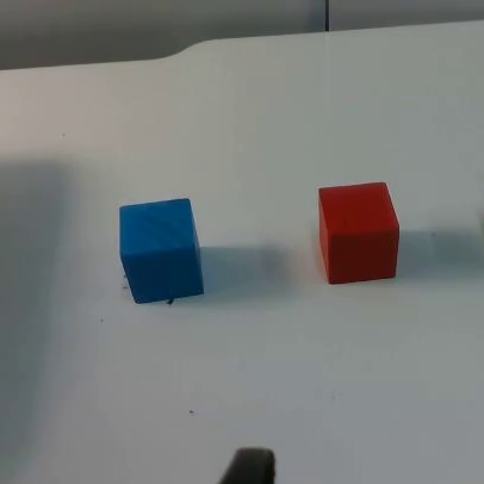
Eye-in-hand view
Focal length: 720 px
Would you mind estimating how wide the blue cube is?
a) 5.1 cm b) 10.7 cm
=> a
